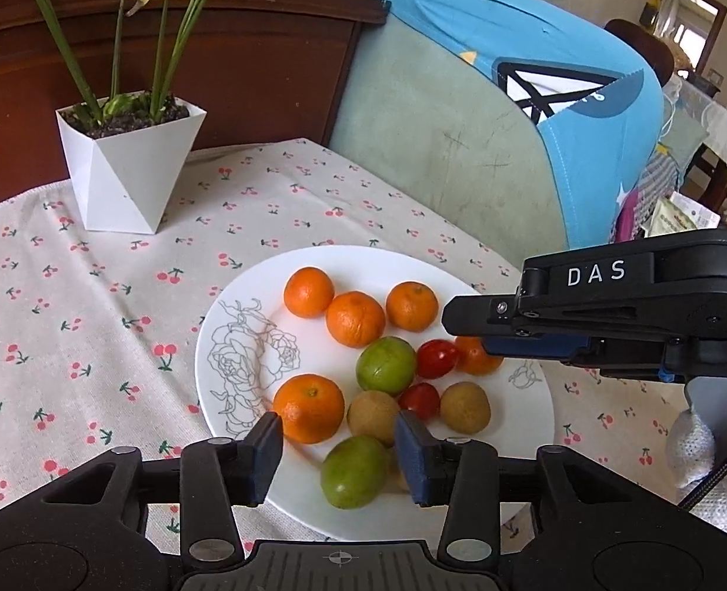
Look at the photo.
Operator: ok so the spot at (219, 505) and the spot at (677, 308), which one is further away from the camera in this shot
Robot: Probably the spot at (677, 308).
Operator: So is the spot at (297, 57) further from the camera than 0.19 meters, would you say? (Y/N)
Robot: Y
Operator: What depth does the camera see the spot at (627, 252) at, in metres?
Robot: 0.111 meters from the camera.
Operator: Which of these is closer to the viewer: the spot at (597, 558) or the spot at (333, 138)?
Robot: The spot at (597, 558) is nearer the lens.
Operator: How far off is the spot at (333, 138) from the spot at (297, 57), in metres?
Robot: Best guess: 0.140 meters.
